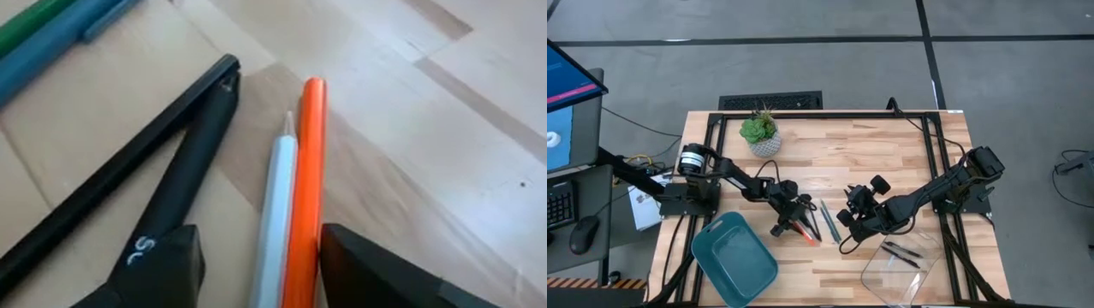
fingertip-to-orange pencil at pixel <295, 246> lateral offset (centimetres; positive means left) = -0.7
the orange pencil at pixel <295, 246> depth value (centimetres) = 9.2
